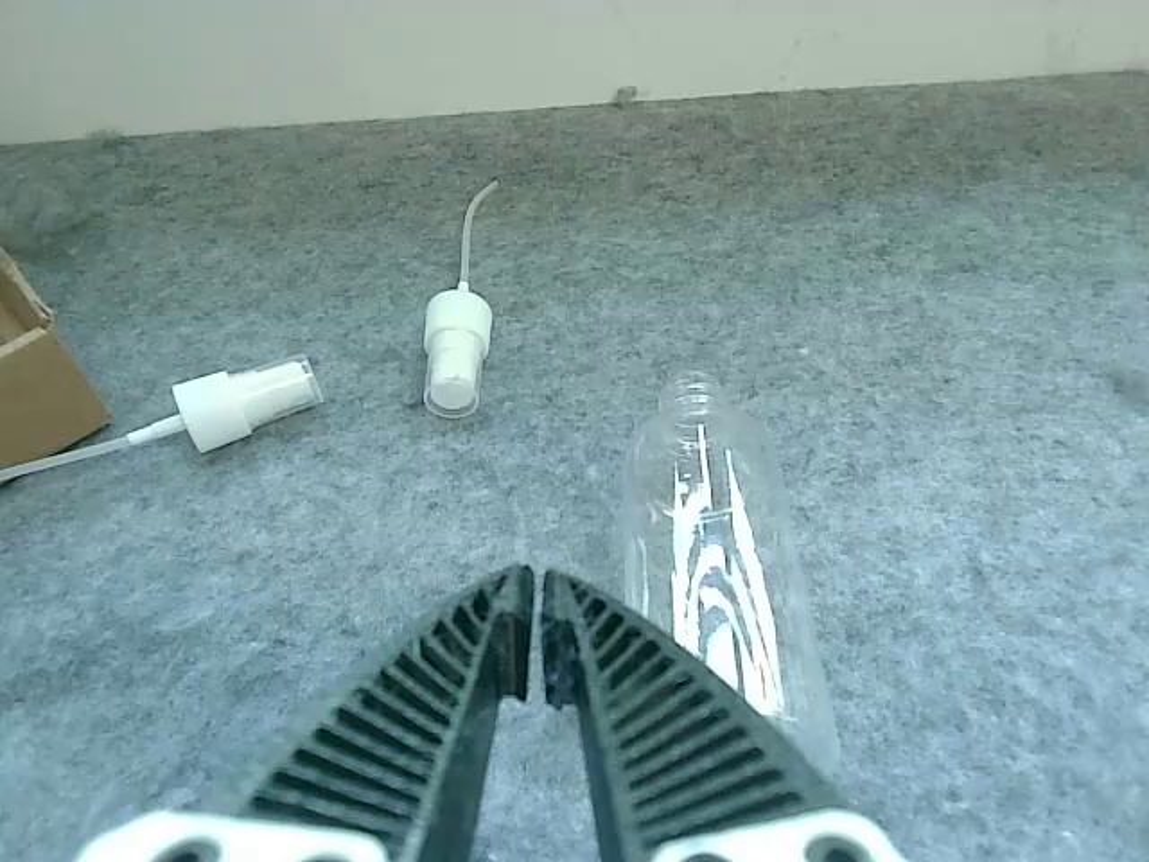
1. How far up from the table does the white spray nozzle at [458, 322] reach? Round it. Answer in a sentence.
In this pose, the height of the white spray nozzle at [458, 322] is 0.02 metres.
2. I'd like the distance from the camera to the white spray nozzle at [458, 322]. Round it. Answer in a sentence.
The estimated depth of the white spray nozzle at [458, 322] from the camera is 0.27 metres.
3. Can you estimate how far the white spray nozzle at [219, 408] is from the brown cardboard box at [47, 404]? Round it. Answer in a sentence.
The brown cardboard box at [47, 404] and the white spray nozzle at [219, 408] are 0.05 metres apart.
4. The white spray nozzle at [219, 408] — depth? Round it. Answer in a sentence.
Along the camera's viewing axis, the white spray nozzle at [219, 408] is 0.25 metres out.
